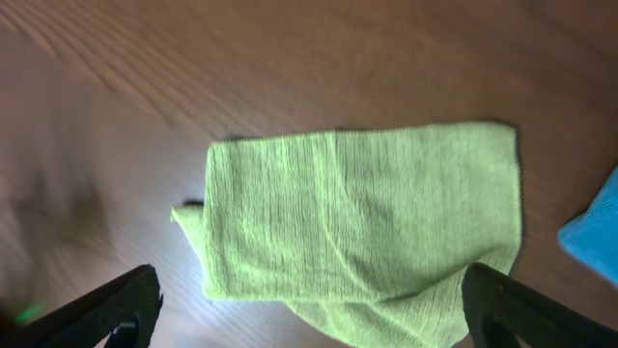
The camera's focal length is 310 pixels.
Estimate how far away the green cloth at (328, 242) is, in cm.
29.6
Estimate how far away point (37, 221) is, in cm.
39.6
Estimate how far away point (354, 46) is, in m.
0.275
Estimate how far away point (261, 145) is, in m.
0.307
